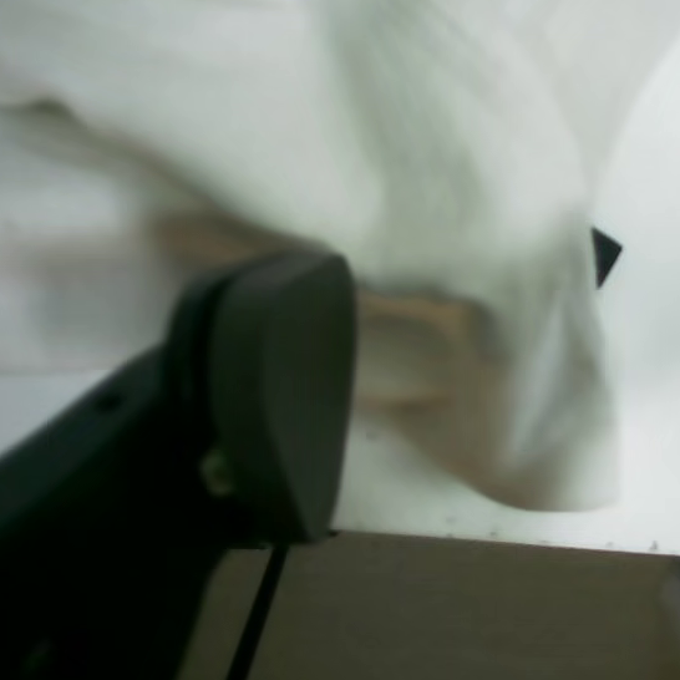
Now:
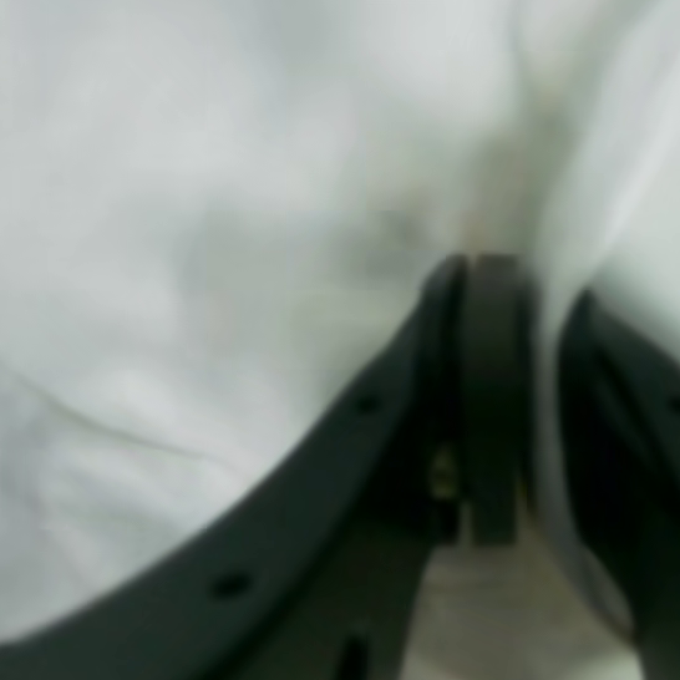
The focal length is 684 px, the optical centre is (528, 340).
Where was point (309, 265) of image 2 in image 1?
out of view
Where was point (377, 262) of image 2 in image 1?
out of view
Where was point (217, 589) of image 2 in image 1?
on the gripper
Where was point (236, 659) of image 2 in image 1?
on the gripper
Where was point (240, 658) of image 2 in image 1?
on the gripper
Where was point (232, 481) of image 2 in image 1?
out of view
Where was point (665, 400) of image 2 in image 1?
on the gripper
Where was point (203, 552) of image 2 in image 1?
on the gripper
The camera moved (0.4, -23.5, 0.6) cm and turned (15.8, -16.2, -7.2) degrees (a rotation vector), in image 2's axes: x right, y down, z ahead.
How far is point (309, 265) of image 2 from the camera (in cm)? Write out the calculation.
Same point in image 1: out of view, so can't triangulate
Depth by eye ≈ 12.5 cm
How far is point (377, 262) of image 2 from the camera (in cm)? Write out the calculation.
Same point in image 1: out of view, so can't triangulate
Depth by eye ≈ 12.4 cm
